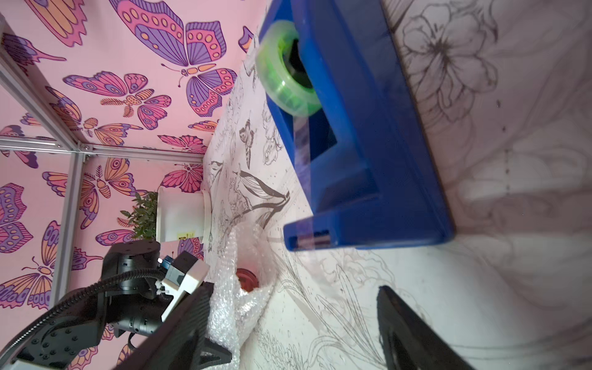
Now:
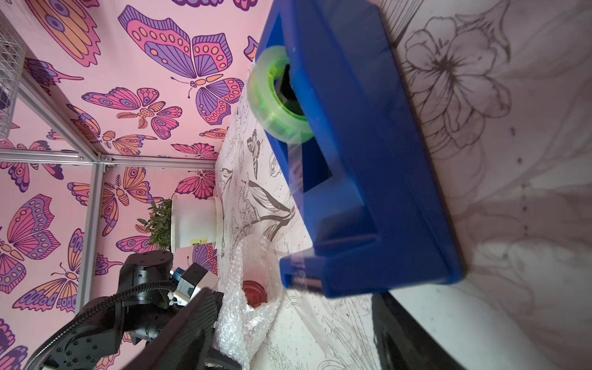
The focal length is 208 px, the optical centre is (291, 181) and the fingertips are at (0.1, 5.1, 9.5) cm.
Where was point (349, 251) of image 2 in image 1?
[354, 206]
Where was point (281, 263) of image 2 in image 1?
[286, 229]
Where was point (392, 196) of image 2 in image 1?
[392, 162]
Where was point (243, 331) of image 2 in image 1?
[235, 316]
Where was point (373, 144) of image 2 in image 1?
[375, 114]
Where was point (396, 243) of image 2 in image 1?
[396, 202]
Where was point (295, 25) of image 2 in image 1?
[305, 0]
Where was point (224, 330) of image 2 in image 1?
[216, 317]
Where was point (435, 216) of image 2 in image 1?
[429, 181]
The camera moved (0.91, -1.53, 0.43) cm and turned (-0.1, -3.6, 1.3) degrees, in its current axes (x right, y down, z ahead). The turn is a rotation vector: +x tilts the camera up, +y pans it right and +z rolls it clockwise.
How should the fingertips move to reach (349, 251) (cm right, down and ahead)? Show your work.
Match in image 1: (354, 206)
Lens distortion: small
Without the rotation = (354, 206) rotated by (0.1, 3.6, -1.3) degrees = (369, 205)
Disparity in y = 205 − 251 = -46 px
Pixels from centre = 205 − 181 = 24 px
Depth = (focal length × move down − pixels from centre × move ahead) / disparity = (208 × (-1.53) − 24 × 0.43) / (-46) = (-318.24 − 10.32) / (-46) = -328.56 / (-46) = 7.1 cm
Right of the camera ≈ 2.0 cm
Down from the camera ≈ 2.2 cm
From the fingertips = (right, down, depth) − fingertips = (2.0, 2.2, 7.1) − (0.1, 5.1, 9.5) = (1.9, -2.9, -2.4) cm
Between the fingers? no
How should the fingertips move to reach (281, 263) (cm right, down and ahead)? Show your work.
Match in image 1: (286, 229)
Lens distortion: small
Without the rotation = (286, 229) rotated by (0.1, 3.6, -1.3) degrees = (300, 229)
Disparity in y = 229 − 263 = -34 px
Pixels from centre = 229 − 181 = 48 px
Depth = (focal length × move down − pixels from centre × move ahead) / disparity = (208 × (-1.53) − 48 × 0.43) / (-34) = (-318.24 − 20.64) / (-34) = -338.88 / (-34) = 10.0 cm
Right of the camera ≈ -0.5 cm
Down from the camera ≈ 3.7 cm
From the fingertips = (right, down, depth) − fingertips = (-0.5, 3.7, 10.0) − (0.1, 5.1, 9.5) = (-0.6, -1.4, 0.5) cm
Between the fingers? maybe
